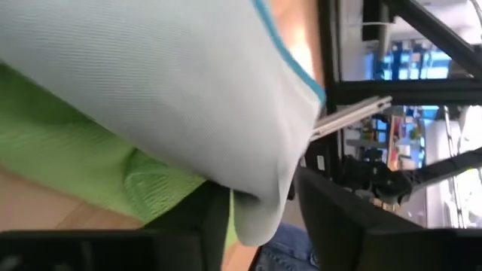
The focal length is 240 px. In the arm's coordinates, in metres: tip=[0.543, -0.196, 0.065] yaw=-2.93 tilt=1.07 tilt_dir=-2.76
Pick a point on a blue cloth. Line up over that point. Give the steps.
Blue cloth: at (280, 252)
Where the gripper would land: (265, 180)
Error right in the picture ~ 0.146 m
Error up in the picture ~ -0.148 m
Picture right, in the arm's axes = (cos(yaw), sin(yaw)) = (cos(-2.93), sin(-2.93)) = (-0.978, -0.210)
Picture up, in the arm's axes = (-sin(yaw), cos(yaw)) = (0.210, -0.978)
Move = error right * picture right + error up * picture up = 0.146 * (-0.978, -0.210) + (-0.148) * (0.210, -0.978) = (-0.174, 0.114) m
Target = tip + move = (0.543, -0.196) + (-0.174, 0.114) = (0.369, -0.082) m
Length of the move = sqrt((-0.174)**2 + 0.114**2) = 0.208 m
Lined up to begin with (within 0.02 m)? 0.208 >= 0.02, so no
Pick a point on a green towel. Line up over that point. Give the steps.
Green towel: at (59, 149)
Where the gripper would land: (265, 180)
Error right in the picture ~ -0.053 m
Error up in the picture ~ 0.020 m
Picture right, in the arm's axes = (cos(yaw), sin(yaw)) = (cos(-2.93), sin(-2.93)) = (-0.978, -0.210)
Picture up, in the arm's axes = (-sin(yaw), cos(yaw)) = (0.210, -0.978)
Move = error right * picture right + error up * picture up = -0.053 * (-0.978, -0.210) + 0.020 * (0.210, -0.978) = (0.056, -0.008) m
Target = tip + move = (0.543, -0.196) + (0.056, -0.008) = (0.599, -0.204) m
Length of the move = sqrt(0.056**2 + (-0.008)**2) = 0.057 m
Lined up to begin with (within 0.02 m)? 0.057 >= 0.02, so no
